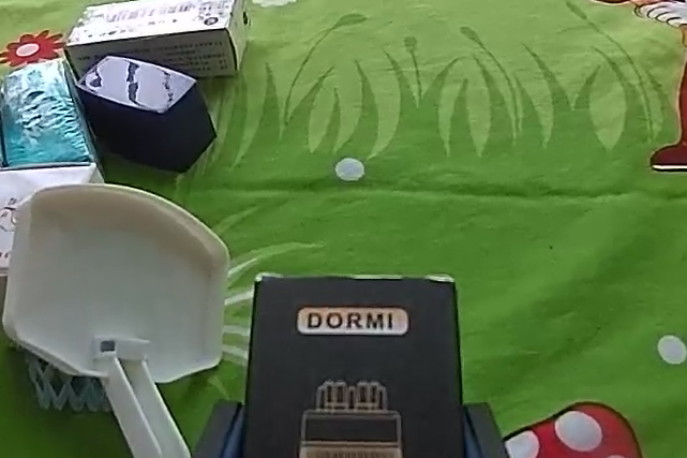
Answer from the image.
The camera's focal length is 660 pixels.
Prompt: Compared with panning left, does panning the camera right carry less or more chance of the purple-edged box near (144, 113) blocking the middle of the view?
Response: Less.

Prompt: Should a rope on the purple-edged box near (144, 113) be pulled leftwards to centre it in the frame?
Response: No.

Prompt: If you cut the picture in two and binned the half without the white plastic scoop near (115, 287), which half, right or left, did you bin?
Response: Right.

